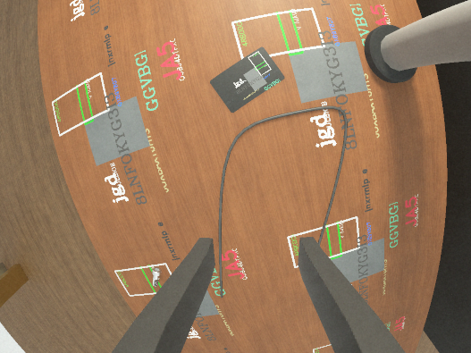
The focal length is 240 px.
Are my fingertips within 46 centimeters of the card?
Yes.
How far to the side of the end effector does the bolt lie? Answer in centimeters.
That's 16.5 centimeters to the left.
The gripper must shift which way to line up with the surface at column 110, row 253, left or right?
That's left.
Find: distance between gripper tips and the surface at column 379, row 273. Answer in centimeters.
It's 34.3 centimeters.
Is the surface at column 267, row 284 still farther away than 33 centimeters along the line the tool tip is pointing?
No.
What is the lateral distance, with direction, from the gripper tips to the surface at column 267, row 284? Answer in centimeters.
My estimate is 2.0 centimeters to the right.
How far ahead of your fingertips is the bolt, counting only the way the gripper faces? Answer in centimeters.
Something like 15.8 centimeters.
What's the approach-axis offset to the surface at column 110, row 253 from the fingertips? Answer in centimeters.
The surface at column 110, row 253 is 16.9 centimeters ahead.
